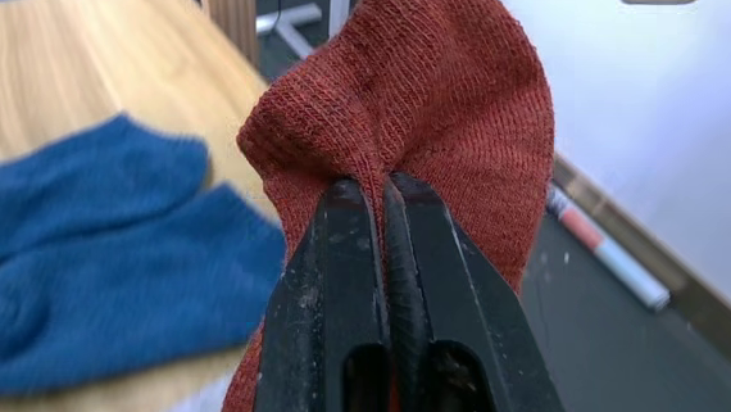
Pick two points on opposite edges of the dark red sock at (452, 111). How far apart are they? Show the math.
Physical size ~ 6.4 cm
Opposite edges: (271, 86), (551, 125)
Size in pixels = sqrt((551 - 271)**2 + (125 - 86)**2) = 283 px
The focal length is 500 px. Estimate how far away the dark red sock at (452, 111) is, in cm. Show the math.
Depth = focal length * physical size / size in pixels = 500 * 6.4 / 283 = 11.3 cm
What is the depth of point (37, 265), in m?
0.243
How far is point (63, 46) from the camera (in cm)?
39.8
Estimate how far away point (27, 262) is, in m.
0.243
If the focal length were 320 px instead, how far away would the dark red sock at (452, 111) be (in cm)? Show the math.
Depth = focal length * physical size / size in pixels = 320 * 6.4 / 283 = 7.2 cm
